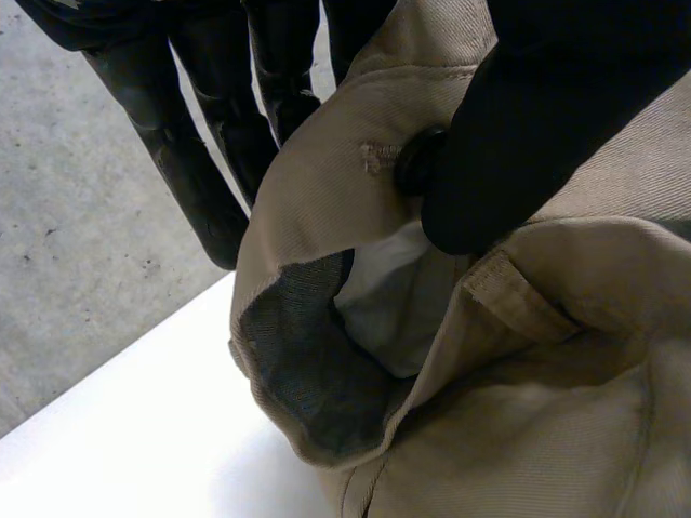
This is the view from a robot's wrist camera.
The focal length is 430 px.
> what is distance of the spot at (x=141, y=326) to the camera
561 mm
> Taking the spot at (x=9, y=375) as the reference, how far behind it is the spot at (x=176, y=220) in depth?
155 mm
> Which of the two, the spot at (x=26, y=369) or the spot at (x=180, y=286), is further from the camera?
The spot at (x=180, y=286)
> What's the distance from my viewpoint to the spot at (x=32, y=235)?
493 mm
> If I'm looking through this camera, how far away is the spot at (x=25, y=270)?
483 mm
